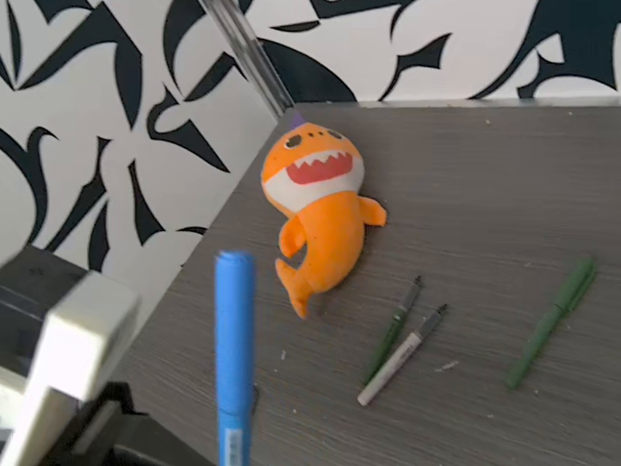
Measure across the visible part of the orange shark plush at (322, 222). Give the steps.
Physical span ≈ 17.5 cm
Edges: (284, 136), (346, 275)
Span in pixels = √((346 − 284)² + (275 − 136)²) = 152 px
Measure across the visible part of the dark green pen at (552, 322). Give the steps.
Physical span ≈ 13.5 cm
Edges: (509, 389), (592, 260)
Span in pixels = √((592 − 509)² + (389 − 260)²) = 153 px
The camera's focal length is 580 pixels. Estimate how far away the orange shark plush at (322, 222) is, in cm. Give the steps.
Distance = focal length × physical span ÷ span in pixels = 580 × 17.5 ÷ 152 = 66.8 cm
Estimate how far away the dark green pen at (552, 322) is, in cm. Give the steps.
Distance = focal length × physical span ÷ span in pixels = 580 × 13.5 ÷ 153 = 51.2 cm
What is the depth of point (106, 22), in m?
0.765
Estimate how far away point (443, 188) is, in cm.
68.5
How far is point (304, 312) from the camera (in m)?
0.621
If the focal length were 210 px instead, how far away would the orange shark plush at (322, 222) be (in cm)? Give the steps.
Distance = focal length × physical span ÷ span in pixels = 210 × 17.5 ÷ 152 = 24.2 cm
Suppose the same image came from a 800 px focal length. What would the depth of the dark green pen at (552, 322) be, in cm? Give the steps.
Distance = focal length × physical span ÷ span in pixels = 800 × 13.5 ÷ 153 = 70.6 cm
